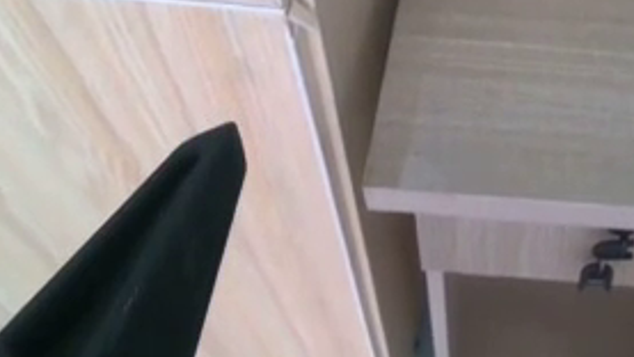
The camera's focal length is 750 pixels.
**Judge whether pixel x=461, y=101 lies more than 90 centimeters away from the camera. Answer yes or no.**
no

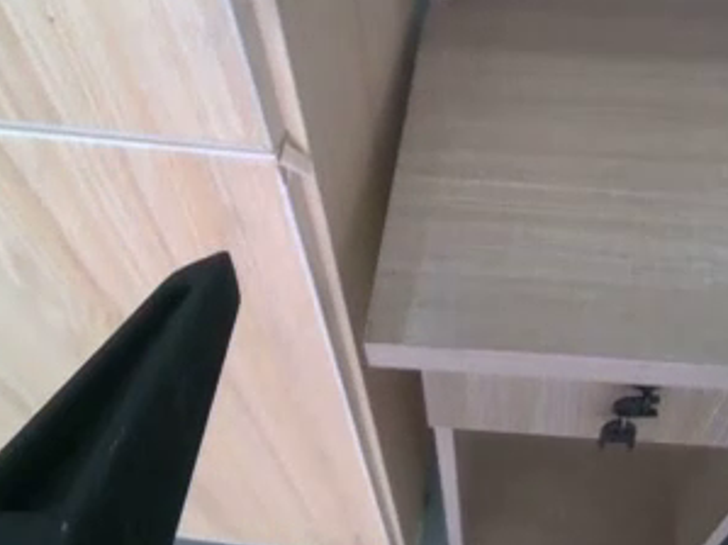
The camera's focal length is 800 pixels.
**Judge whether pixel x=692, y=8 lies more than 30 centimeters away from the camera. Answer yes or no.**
yes

